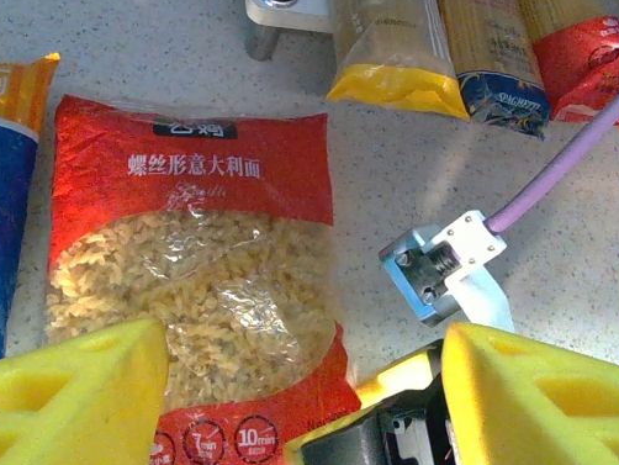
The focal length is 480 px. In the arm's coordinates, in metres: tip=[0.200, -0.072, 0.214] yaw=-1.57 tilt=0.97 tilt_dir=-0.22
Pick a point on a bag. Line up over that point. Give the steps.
Bag: at (192, 270)
Where the gripper would land: (199, 385)
Gap right in the image ≈ -0.010 m
Gap up in the image ≈ 0.056 m
Image right, in the arm's axes = (cos(yaw), sin(yaw)) = (cos(-1.57), sin(-1.57)) = (0.001, -1.000)
Image up, in the arm's axes = (-sin(yaw), cos(yaw)) = (1.000, 0.001)
Move = gap right × image right + gap up × image up = -0.010 × (0.001, -1.000) + 0.056 × (1.000, 0.001) = (0.056, 0.010) m
Target = tip + move = (0.200, -0.072) + (0.056, 0.010) = (0.256, -0.062) m
Length of the move = √(0.056² + 0.010²) = 0.057 m
Lined up before moving (within 0.02 m)? 0.057 ≥ 0.02, so no
